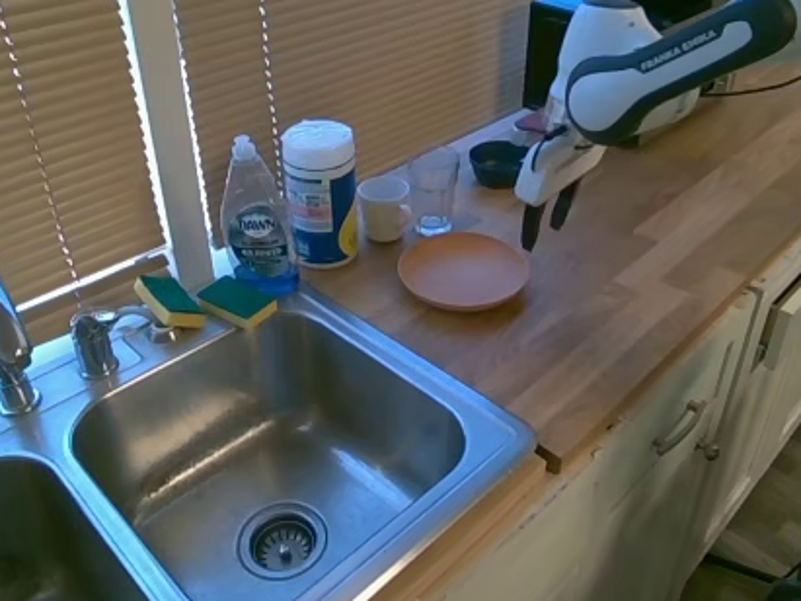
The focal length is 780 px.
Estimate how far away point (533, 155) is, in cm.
97.8
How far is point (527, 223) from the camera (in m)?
1.080
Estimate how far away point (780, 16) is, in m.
0.729
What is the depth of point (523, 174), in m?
1.003
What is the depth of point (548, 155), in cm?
98.4
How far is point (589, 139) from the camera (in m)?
0.888
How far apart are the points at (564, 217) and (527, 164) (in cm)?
18.7
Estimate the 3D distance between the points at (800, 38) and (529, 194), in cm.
36.5
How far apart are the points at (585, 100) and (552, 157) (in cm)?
13.4
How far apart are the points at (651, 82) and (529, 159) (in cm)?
21.2
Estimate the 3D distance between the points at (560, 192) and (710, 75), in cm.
38.3
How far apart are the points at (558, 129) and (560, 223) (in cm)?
20.1
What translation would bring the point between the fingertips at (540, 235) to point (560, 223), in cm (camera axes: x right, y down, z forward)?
3.3, -1.7, 2.1
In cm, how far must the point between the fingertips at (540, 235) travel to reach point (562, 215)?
4.7
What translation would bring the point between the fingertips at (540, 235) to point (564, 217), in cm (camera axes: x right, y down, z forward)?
3.7, -2.5, 1.3
